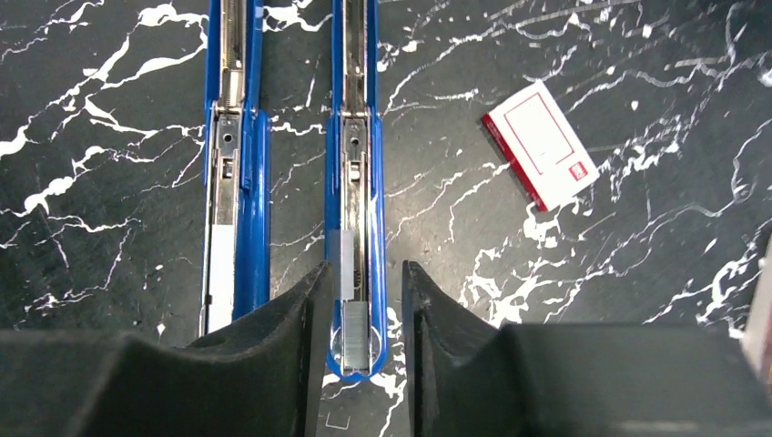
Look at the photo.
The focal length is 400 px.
How far forward must the end effector still travel before its fingertips draw level with the small white staple box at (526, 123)? 108 millimeters or so.
sideways offset the small white staple box vs gripper Roughly 91 millimeters right.
